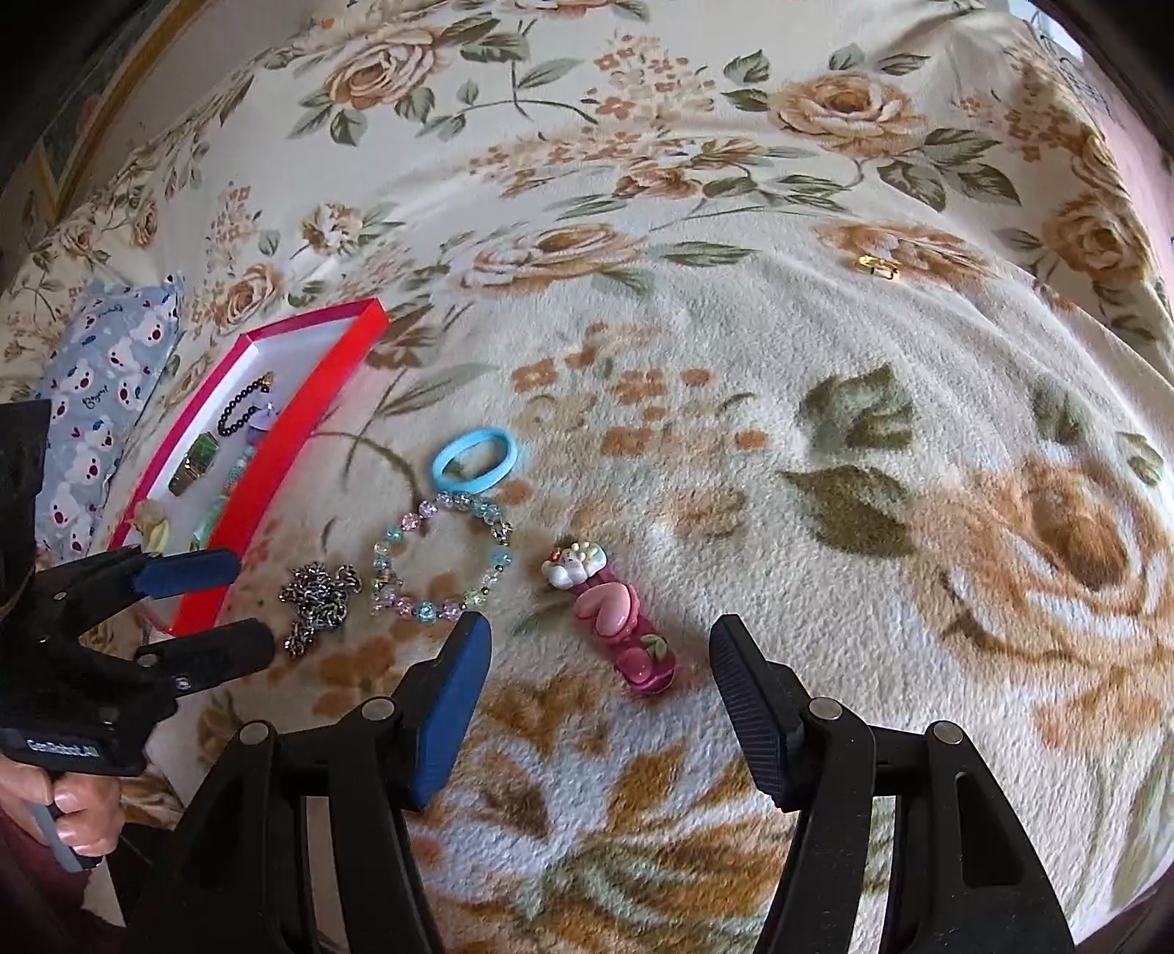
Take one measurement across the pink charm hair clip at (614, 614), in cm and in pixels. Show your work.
True span ≈ 1.7 cm
Opposite edges: (593, 632), (638, 597)
Apparent span = sqrt((638 - 593)^2 + (632 - 597)^2) = 57 px
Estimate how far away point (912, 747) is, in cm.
6.0
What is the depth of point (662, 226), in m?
0.300
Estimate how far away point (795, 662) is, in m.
0.114
